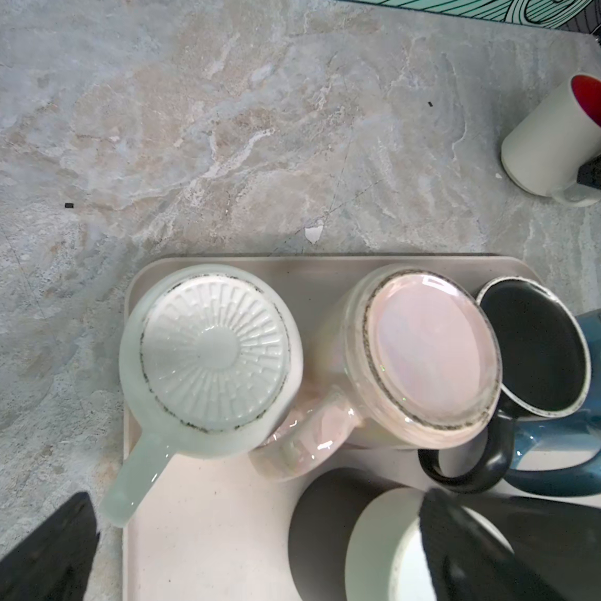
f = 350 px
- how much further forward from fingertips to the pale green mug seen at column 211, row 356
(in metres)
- 0.080m.
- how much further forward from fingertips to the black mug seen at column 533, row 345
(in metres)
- 0.115m.
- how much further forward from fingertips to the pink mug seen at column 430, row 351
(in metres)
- 0.081m.
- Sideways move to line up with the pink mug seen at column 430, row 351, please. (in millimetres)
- Right 85mm.
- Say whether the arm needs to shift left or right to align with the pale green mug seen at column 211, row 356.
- Left.
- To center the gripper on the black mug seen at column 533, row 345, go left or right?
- Right.
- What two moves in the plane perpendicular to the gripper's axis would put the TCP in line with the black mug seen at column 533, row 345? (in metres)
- Right 0.166m, down 0.029m.
